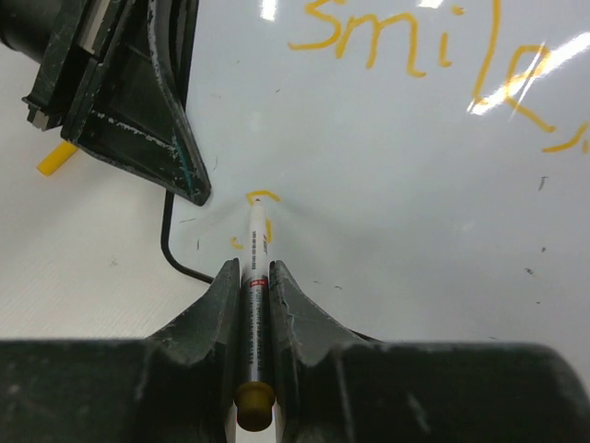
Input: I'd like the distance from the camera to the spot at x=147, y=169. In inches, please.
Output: I'd say 9.1 in.
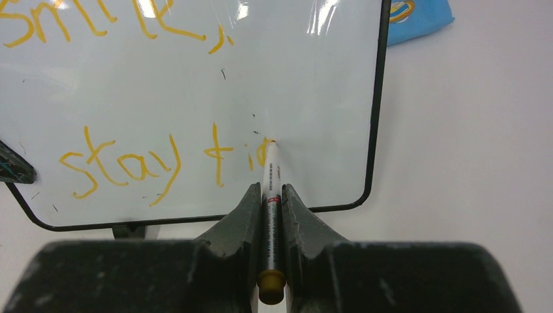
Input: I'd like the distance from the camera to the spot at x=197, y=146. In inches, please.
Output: I'd say 8.8 in.
